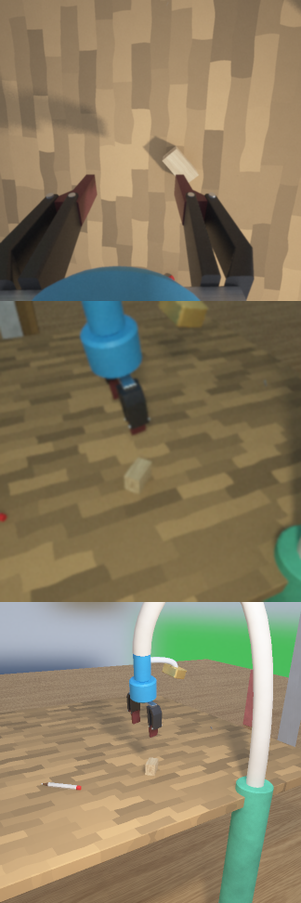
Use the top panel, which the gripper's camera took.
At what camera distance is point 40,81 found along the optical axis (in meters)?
0.26

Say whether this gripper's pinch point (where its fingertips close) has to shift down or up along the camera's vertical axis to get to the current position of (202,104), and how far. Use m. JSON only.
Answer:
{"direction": "up", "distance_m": 0.098}

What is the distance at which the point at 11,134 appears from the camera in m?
0.28

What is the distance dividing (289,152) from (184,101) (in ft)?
0.54

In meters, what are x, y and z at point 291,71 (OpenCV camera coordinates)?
(0.183, -0.102, 0.210)

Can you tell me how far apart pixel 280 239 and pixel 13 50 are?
50.8 cm

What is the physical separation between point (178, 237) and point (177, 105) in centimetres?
21.5

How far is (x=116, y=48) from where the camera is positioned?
233 mm

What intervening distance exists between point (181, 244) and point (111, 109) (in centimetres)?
24.8

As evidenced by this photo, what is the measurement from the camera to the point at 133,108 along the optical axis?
0.24 m

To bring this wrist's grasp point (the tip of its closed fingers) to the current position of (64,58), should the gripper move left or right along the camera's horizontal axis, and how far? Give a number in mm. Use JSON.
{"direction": "left", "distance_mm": 117}

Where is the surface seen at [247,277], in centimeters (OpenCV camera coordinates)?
(4.0, 5.2, 6.6)

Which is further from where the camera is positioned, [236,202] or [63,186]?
[63,186]

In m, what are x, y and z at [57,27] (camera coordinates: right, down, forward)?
(-0.138, -0.182, 0.239)

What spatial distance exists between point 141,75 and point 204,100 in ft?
0.32

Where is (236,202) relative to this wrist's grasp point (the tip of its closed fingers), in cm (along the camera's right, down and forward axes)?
(14.5, 4.8, 9.8)

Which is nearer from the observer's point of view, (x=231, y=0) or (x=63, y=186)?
(x=231, y=0)

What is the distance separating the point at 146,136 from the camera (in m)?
0.25

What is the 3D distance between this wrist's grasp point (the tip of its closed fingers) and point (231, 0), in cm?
25.7

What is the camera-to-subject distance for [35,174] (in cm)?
28.7

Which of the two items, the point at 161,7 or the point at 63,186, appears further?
the point at 63,186

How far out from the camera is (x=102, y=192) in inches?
10.85

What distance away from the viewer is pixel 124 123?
25.0 cm

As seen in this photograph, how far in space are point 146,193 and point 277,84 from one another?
0.24 meters

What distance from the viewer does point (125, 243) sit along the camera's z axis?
0.29 metres
